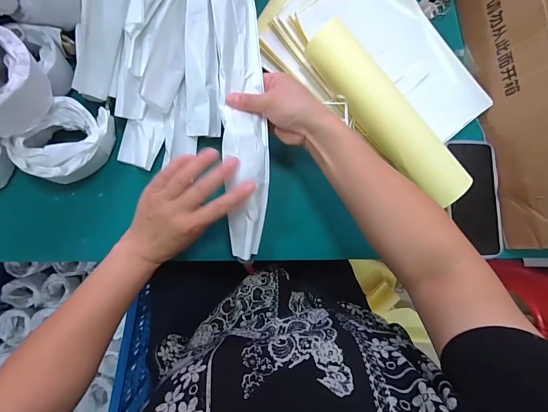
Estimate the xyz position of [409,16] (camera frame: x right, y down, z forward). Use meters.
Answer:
(0.204, -0.286, 0.459)

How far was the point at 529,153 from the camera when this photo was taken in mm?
418

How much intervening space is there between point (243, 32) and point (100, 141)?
21.2cm

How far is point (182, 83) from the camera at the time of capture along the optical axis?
0.389m

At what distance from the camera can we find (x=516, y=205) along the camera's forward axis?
0.436 m

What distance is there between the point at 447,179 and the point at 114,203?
0.430 meters

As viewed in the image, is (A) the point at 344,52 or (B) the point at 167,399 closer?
(B) the point at 167,399

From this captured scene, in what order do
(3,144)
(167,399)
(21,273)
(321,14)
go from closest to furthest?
(167,399), (3,144), (321,14), (21,273)

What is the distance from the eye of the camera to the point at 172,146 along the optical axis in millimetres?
399

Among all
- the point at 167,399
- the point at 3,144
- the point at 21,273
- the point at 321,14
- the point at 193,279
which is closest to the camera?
the point at 167,399

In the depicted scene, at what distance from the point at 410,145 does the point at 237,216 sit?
241 mm

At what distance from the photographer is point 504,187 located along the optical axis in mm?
449

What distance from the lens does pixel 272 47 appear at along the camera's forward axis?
441mm

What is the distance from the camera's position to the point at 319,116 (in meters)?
0.331

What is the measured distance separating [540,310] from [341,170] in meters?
0.848

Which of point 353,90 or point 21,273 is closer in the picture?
point 353,90

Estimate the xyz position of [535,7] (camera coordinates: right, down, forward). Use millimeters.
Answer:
(344, -261, 400)

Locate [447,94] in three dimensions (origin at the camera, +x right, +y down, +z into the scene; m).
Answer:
(0.262, -0.168, 0.459)

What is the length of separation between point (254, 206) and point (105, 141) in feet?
0.651

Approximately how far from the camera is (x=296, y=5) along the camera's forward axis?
1.495 ft

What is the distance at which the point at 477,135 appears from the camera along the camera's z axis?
1.534 feet

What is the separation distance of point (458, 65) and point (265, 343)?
476mm

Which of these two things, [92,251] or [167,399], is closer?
[167,399]
